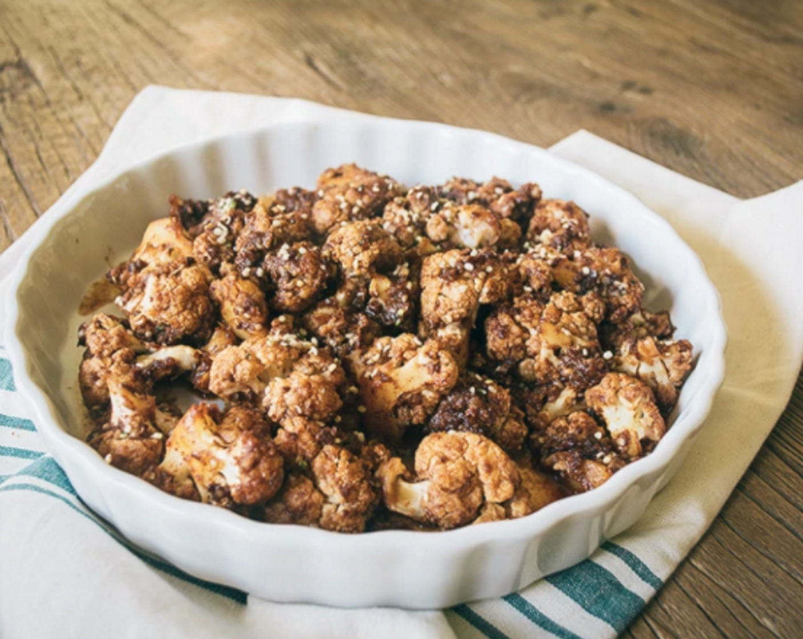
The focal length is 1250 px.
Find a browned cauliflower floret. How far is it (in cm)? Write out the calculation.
Position in the image: (449, 479)
Endpoints: (383, 492), (515, 466)
Size in the image = √((515 - 383)² + (492 - 466)²) = 135 px
True size ≈ 4.8 cm
Distance from the camera = focal length · true size / size in the image = 1250 · 4.8 / 135 = 44.4 cm
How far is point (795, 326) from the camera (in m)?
0.56
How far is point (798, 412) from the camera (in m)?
0.54
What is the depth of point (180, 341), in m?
0.51
